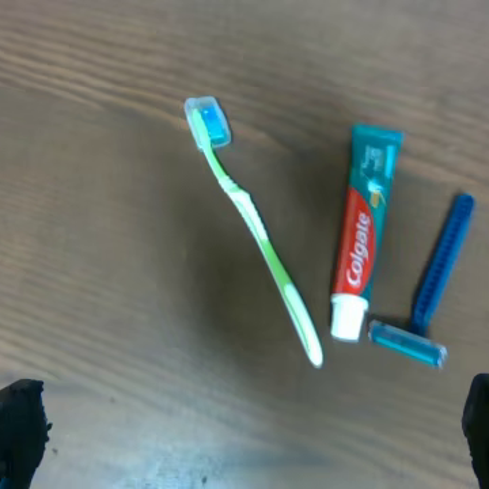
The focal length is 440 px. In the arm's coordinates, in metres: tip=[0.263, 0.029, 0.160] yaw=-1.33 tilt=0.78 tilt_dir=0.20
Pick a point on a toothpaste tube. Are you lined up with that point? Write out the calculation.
Toothpaste tube: pixel (376, 141)
Where the gripper would land if lowered vertically: (233, 394)
Error right in the picture ≈ 0.095 m
Error up in the picture ≈ 0.163 m
Picture right, in the arm's axes = (cos(yaw), sin(yaw)) = (cos(-1.33), sin(-1.33)) = (0.238, -0.971)
Picture up, in the arm's axes = (-sin(yaw), cos(yaw)) = (0.971, 0.238)
Move = error right × picture right + error up × picture up = 0.095 × (0.238, -0.971) + 0.163 × (0.971, 0.238) = (0.181, -0.053) m
Target = tip + move = (0.263, 0.029) + (0.181, -0.053) = (0.444, -0.024) m
Length of the move = √(0.181² + (-0.053)²) = 0.189 m
Lined up (within 0.02 m)? 0.189 ≥ 0.02, so no
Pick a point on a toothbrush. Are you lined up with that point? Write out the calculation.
Toothbrush: pixel (208, 122)
Where the gripper would land if lowered vertically: (233, 394)
Error right in the picture ≈ -0.020 m
Error up in the picture ≈ 0.173 m
Picture right, in the arm's axes = (cos(yaw), sin(yaw)) = (cos(-1.33), sin(-1.33)) = (0.238, -0.971)
Picture up, in the arm's axes = (-sin(yaw), cos(yaw)) = (0.971, 0.238)
Move = error right × picture right + error up × picture up = -0.020 × (0.238, -0.971) + 0.173 × (0.971, 0.238) = (0.163, 0.061) m
Target = tip + move = (0.263, 0.029) + (0.163, 0.061) = (0.426, 0.090) m
Length of the move = √(0.163² + 0.061²) = 0.174 m
Lined up (within 0.02 m)? 0.174 ≥ 0.02, so no
